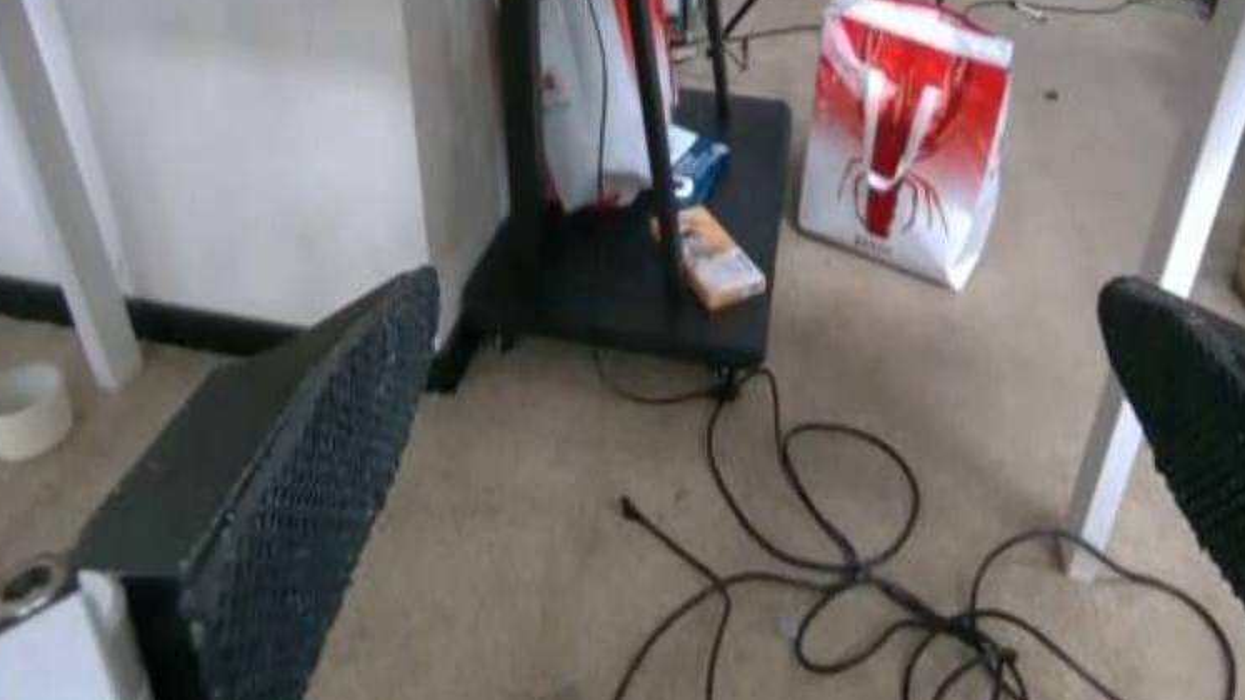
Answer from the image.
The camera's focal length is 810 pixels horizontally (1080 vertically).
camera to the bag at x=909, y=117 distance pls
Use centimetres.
125.4 centimetres.

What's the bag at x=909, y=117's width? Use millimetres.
293 millimetres

